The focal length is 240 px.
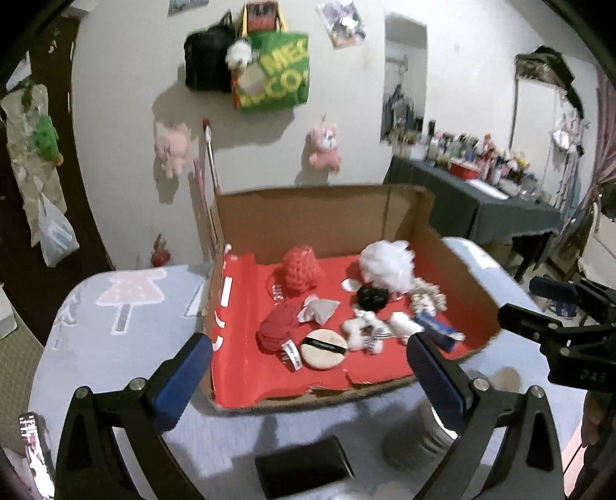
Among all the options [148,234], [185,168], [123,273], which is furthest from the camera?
[148,234]

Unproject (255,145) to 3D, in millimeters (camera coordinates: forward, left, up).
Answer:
(1040, 262, 601)

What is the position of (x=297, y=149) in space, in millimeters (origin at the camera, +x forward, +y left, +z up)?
(1100, 57, 597)

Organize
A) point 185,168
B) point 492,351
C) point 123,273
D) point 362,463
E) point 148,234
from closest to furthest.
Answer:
point 362,463 < point 492,351 < point 123,273 < point 185,168 < point 148,234

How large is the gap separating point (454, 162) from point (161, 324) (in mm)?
1310

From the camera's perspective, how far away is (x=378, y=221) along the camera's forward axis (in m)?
0.40

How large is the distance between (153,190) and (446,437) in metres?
1.41

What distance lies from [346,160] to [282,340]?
1.16 m

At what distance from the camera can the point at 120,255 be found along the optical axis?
1183mm

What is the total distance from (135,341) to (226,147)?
103.2 cm

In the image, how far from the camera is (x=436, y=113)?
1.06 metres

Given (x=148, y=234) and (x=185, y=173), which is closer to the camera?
(x=185, y=173)

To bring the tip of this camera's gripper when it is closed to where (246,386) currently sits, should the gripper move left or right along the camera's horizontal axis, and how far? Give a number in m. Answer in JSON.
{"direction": "left", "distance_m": 0.066}

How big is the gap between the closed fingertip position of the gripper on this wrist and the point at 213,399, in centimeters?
12.9

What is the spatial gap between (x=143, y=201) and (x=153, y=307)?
3.533 ft

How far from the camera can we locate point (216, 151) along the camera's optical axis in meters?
1.01

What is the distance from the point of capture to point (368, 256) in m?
0.36

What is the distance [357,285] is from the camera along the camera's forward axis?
37.1 centimetres

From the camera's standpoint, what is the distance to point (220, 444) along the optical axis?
0.18 meters

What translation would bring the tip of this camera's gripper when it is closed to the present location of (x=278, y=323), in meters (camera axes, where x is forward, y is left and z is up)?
(0.142, 0.036, -0.032)

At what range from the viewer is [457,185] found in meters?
0.82

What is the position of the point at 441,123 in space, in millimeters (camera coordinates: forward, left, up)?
(1106, -835, 899)

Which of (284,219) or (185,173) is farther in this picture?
(185,173)

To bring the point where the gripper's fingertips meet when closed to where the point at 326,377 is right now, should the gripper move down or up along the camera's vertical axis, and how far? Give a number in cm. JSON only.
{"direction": "down", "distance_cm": 8.9}

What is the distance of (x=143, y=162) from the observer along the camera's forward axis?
92.2 cm

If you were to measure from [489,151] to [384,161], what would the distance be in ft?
2.70

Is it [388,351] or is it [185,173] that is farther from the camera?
[185,173]
